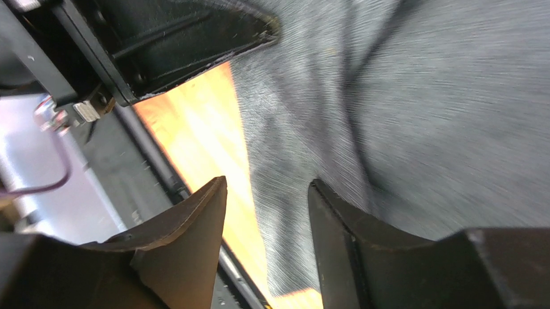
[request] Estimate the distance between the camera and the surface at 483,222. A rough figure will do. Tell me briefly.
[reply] The surface at 483,222 sits about 132 mm away.
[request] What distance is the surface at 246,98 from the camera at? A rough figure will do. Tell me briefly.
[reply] 194 mm from the camera.
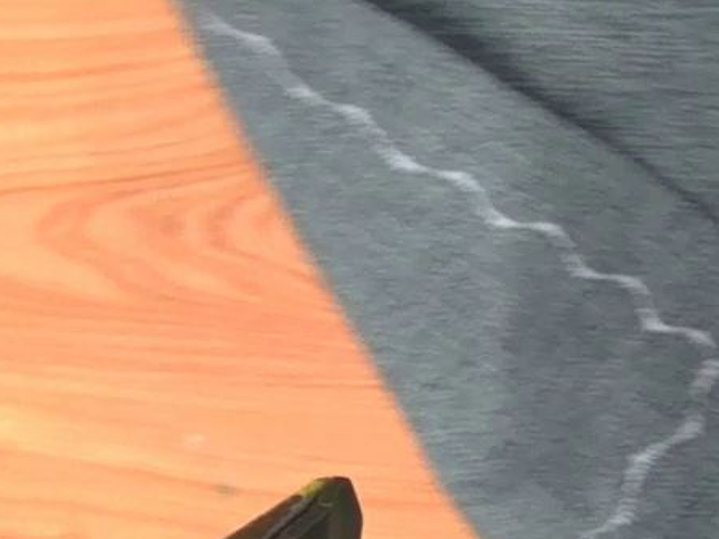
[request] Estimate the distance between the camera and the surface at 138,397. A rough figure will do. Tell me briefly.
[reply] The surface at 138,397 sits about 254 mm away.
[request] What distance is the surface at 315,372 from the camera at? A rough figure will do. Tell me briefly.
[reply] 236 mm from the camera.
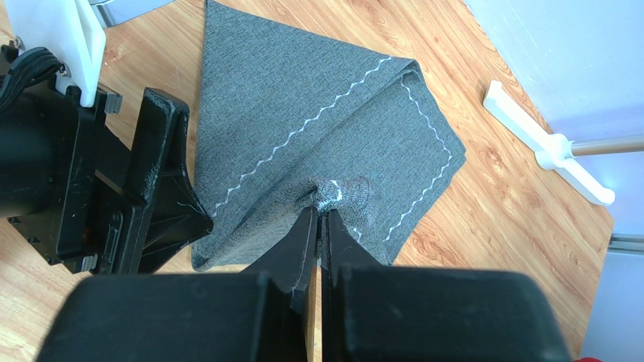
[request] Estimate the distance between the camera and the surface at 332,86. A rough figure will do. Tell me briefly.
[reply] The surface at 332,86 sits about 357 mm away.
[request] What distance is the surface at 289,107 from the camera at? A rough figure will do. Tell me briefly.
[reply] 332 mm from the camera.
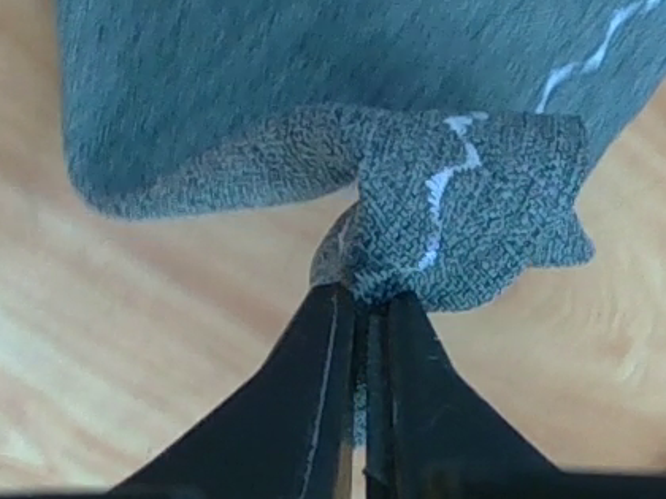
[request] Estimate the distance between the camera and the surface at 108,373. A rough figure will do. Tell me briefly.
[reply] The surface at 108,373 sits about 235 mm away.
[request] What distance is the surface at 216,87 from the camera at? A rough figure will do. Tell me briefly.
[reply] 215 mm from the camera.
